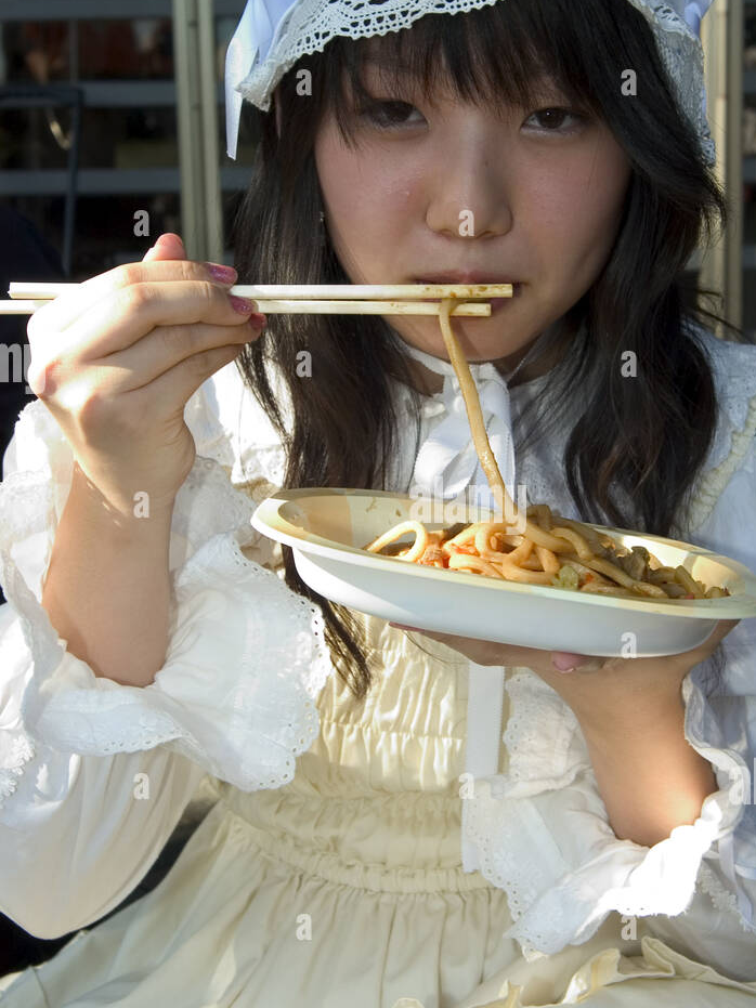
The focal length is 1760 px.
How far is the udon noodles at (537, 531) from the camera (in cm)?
60.8
